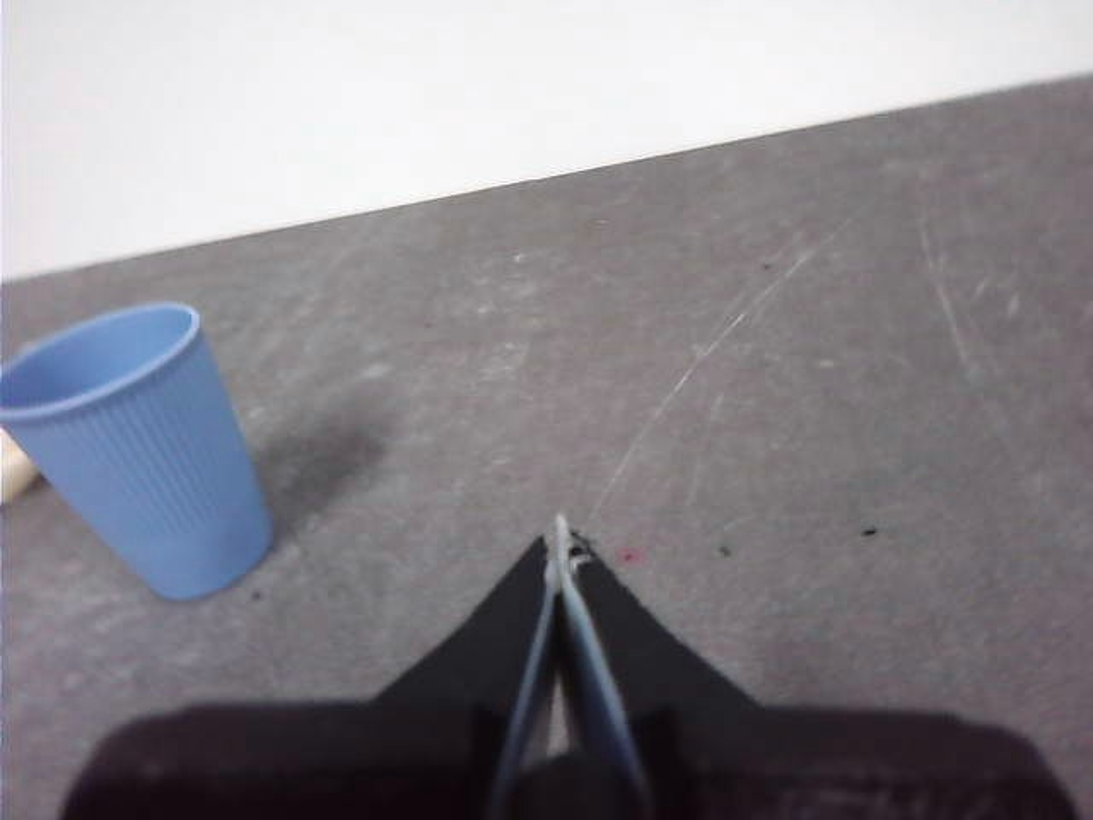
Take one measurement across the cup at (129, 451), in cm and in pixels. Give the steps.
True size ~ 12.2 cm
Opposite edges: (83, 323), (183, 598)
Size in pixels = sqrt((183 - 83)**2 + (598 - 323)**2) = 293 px
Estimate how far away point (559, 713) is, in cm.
24.2
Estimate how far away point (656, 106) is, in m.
0.688
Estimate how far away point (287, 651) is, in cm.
29.2
